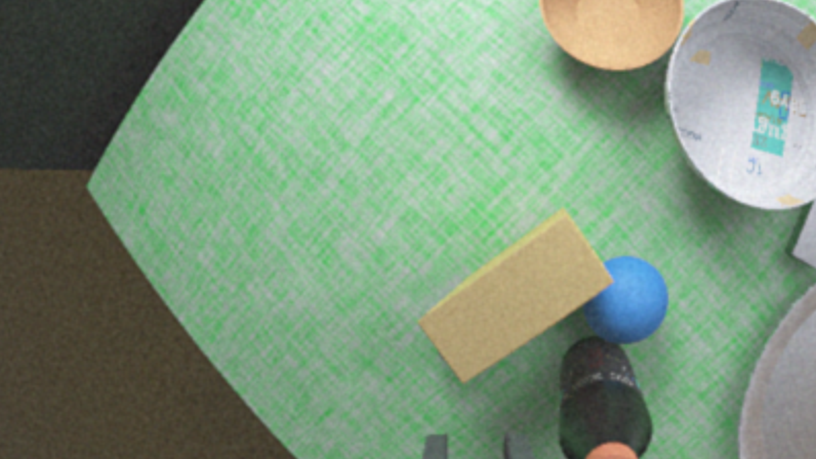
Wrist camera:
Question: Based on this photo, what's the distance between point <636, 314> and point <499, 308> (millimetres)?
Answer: 132

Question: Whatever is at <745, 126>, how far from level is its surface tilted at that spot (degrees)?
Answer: 0

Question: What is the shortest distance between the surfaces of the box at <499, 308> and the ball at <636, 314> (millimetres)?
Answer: 9

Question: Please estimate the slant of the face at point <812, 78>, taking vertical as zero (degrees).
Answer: 21

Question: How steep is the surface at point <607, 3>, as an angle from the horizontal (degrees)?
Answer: 0

